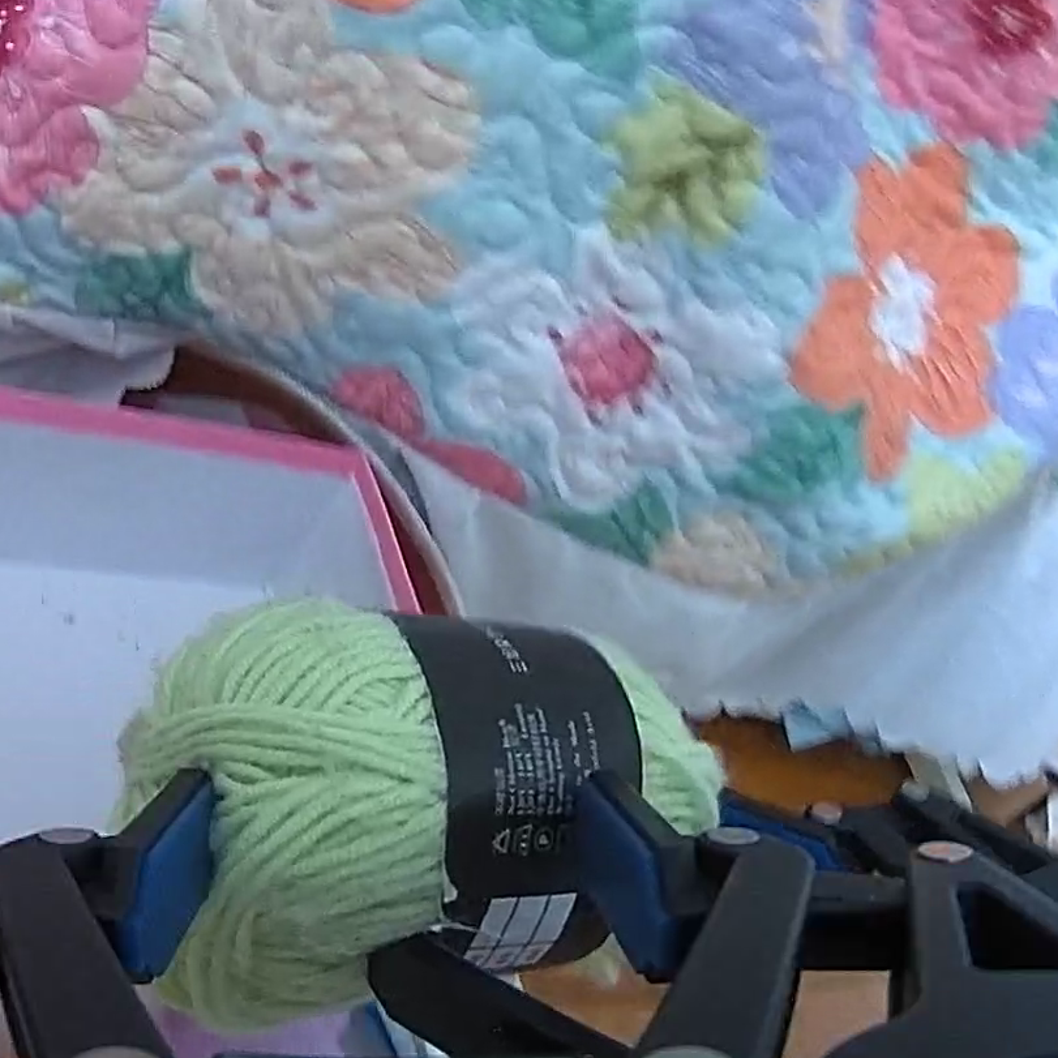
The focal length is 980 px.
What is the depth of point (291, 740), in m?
0.145
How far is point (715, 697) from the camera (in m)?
0.680
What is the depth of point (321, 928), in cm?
14.1
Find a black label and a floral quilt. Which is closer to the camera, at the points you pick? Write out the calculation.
Black label: at (534, 709), depth ≈ 15.7 cm
Floral quilt: at (774, 167), depth ≈ 32.9 cm
Comparison: 15.7 < 32.9
Answer: black label
